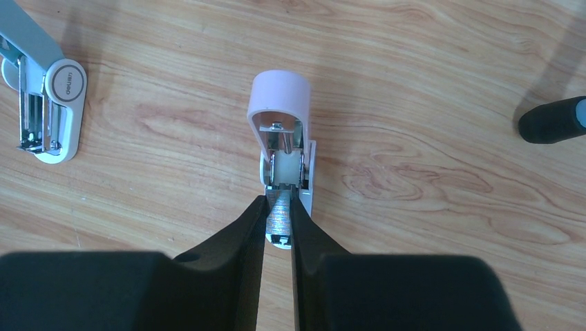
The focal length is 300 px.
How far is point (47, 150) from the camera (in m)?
0.173
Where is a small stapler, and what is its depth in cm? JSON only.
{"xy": [281, 89], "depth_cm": 9.9}
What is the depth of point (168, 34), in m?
0.168
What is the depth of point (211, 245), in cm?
8.6
